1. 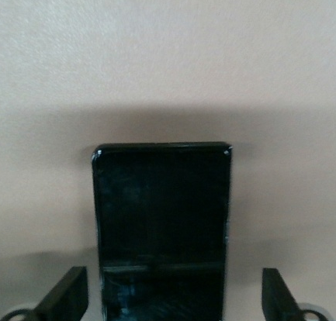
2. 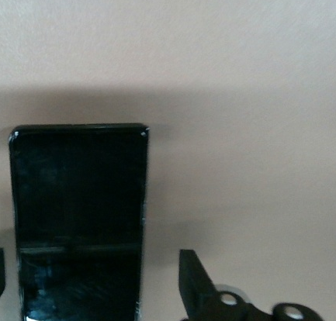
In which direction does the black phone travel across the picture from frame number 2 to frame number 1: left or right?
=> right
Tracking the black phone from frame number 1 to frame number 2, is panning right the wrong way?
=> yes
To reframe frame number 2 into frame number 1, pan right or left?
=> left
